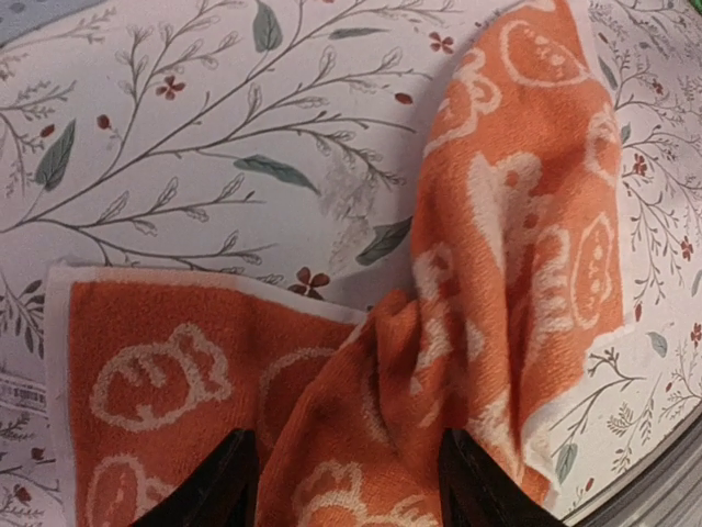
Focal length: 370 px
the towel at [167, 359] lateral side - left
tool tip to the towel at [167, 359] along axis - 1.4 in
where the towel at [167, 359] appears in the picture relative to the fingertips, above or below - above
